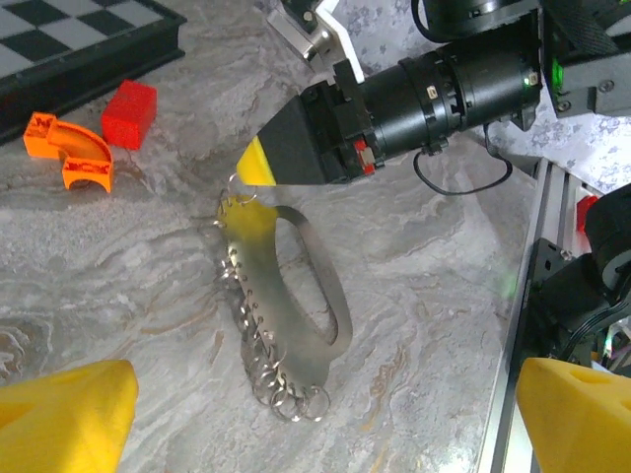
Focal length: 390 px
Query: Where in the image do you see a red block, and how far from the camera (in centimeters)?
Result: (129, 111), 33.1 centimeters
